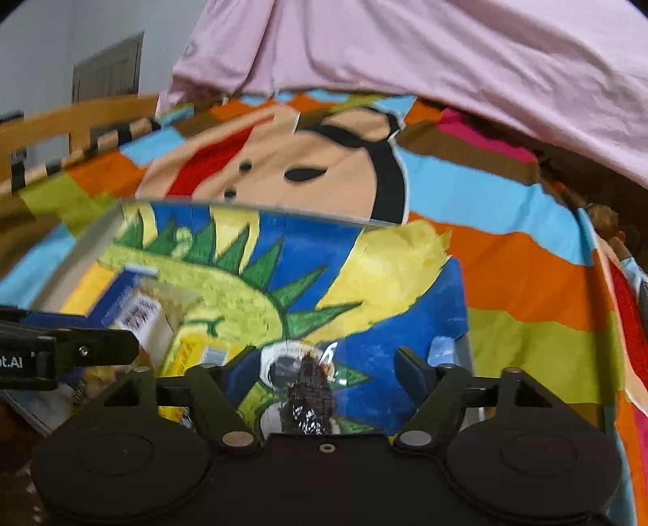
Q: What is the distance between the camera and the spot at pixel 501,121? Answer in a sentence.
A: In camera coordinates, the spot at pixel 501,121 has a depth of 13.0 in.
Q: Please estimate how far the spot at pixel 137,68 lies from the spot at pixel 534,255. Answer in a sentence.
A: In the real scene, the spot at pixel 137,68 and the spot at pixel 534,255 are separated by 60.6 in, point to point.
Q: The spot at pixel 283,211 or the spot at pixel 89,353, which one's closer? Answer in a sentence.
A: Weighing the spot at pixel 89,353 against the spot at pixel 283,211 for camera distance, the nearer is the spot at pixel 89,353.
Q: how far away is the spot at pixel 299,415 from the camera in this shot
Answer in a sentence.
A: From the viewpoint of this photo, the spot at pixel 299,415 is 6.8 in away.
